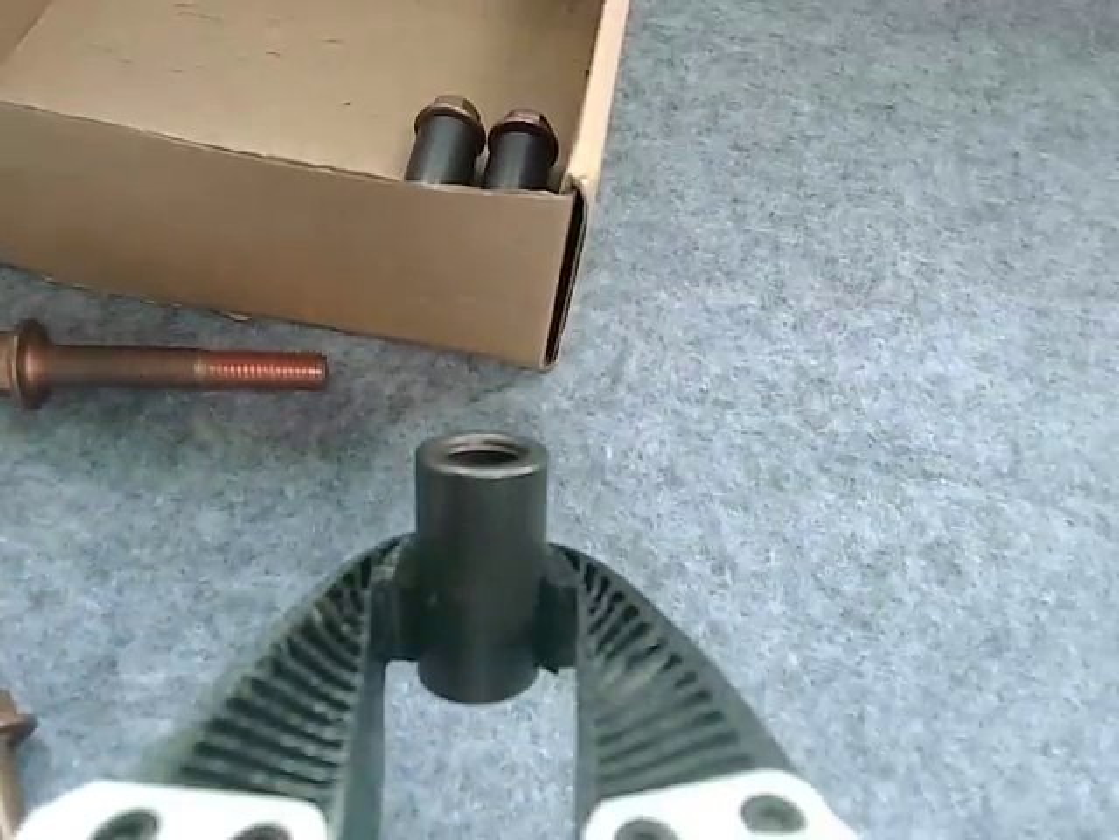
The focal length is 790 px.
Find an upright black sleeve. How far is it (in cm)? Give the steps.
Pixel: (479, 525)
Opposite edges: (417, 567), (542, 567)
Size in the image = 542 − 417 = 125 px
Physical size ≈ 1.8 cm
Depth = focal length × physical size / size in the image = 790 × 1.8 / 125 = 11.4 cm
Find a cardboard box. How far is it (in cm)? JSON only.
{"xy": [298, 226], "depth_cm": 16.4}
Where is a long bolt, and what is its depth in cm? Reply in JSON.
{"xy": [166, 368], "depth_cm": 18.4}
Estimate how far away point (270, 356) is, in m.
0.190
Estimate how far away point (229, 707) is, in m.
0.086
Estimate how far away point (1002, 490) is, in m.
0.199
